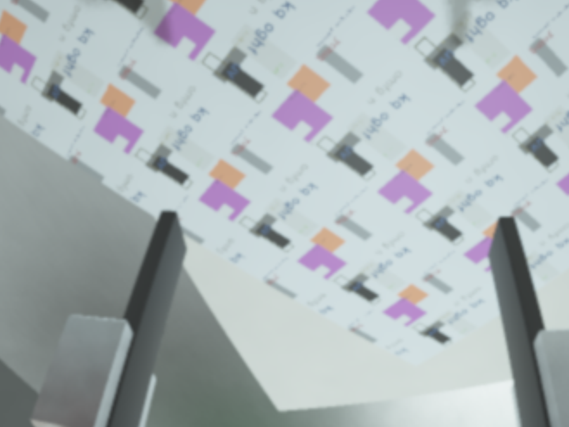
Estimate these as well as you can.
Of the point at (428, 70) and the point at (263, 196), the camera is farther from the point at (263, 196).
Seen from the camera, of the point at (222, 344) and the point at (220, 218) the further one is the point at (222, 344).
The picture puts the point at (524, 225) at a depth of 23.2 cm.
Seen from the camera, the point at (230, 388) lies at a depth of 34.5 cm.
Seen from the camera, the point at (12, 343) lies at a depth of 35.0 cm.
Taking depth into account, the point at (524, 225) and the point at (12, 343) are 33.9 cm apart.
